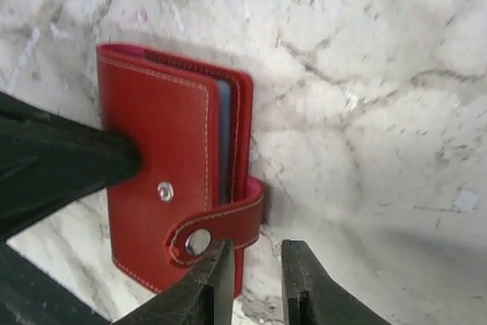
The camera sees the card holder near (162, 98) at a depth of 18.3 centimeters.
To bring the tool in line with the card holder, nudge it left.
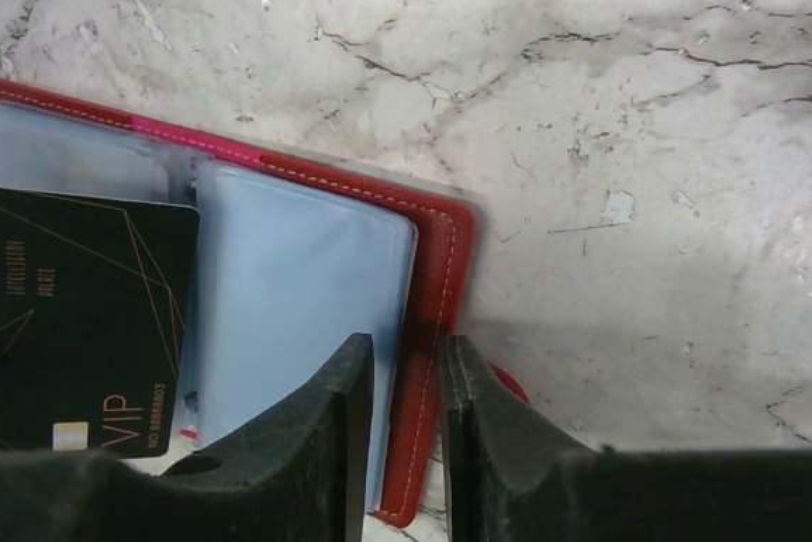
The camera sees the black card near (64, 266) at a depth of 15.0 centimeters.
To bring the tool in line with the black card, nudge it left.
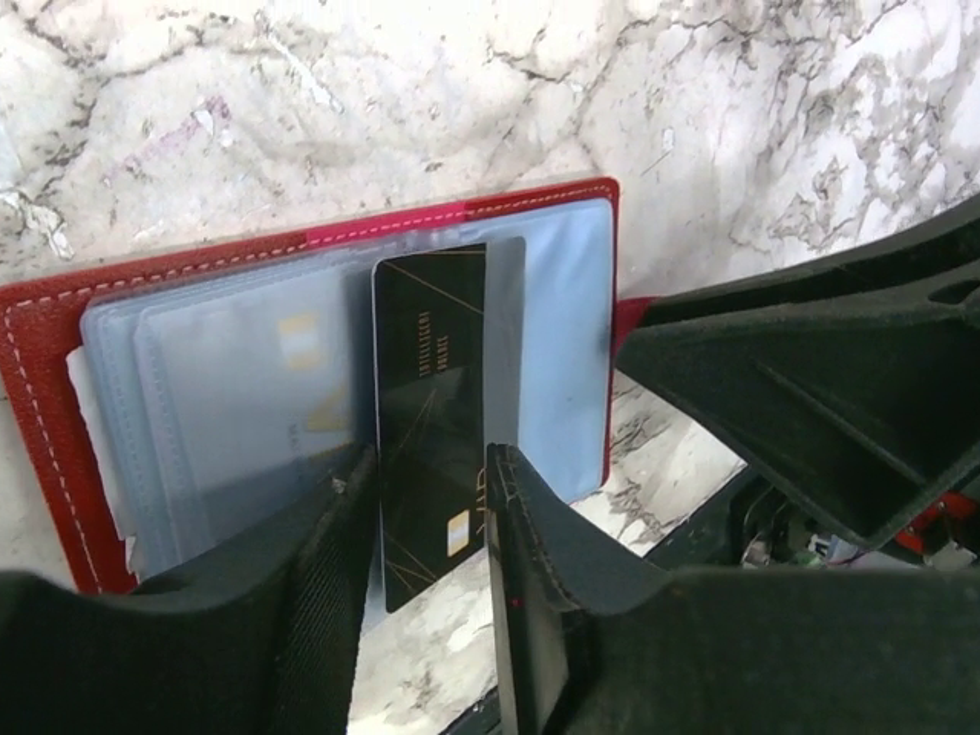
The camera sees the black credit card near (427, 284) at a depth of 14.6 centimeters.
